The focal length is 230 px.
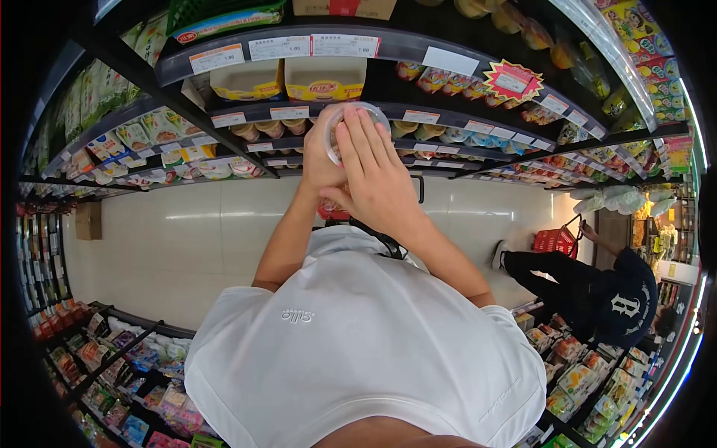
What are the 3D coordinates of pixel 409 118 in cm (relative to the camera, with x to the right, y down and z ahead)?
(11.2, -27.8, 54.8)

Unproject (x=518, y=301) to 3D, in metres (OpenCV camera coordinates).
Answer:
(1.273, 0.649, 1.543)

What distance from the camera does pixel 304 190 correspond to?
32.1 cm

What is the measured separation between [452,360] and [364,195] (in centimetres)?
21.2

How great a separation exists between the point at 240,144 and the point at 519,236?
193.3 cm

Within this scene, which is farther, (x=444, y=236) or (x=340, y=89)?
(x=340, y=89)

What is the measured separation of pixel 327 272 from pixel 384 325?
16.9cm

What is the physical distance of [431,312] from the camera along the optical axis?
0.834 ft

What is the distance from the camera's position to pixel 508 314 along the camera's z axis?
0.979 feet

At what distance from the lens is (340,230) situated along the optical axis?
1.862 feet

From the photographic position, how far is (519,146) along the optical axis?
0.745 metres

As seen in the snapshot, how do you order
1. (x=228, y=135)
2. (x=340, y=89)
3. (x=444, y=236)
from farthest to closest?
(x=228, y=135) > (x=340, y=89) > (x=444, y=236)

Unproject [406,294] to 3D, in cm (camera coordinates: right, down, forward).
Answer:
(5.3, 9.4, 29.5)

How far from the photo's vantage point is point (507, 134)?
0.585 meters

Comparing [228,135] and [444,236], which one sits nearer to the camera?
[444,236]

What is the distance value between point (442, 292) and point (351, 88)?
423 millimetres

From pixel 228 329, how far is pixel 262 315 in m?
0.043

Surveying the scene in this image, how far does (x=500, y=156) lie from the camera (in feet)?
2.931

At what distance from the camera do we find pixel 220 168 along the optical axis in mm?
988

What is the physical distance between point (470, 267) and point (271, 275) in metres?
0.347

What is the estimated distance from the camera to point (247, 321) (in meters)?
0.211

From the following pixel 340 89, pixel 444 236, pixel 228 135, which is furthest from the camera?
pixel 228 135
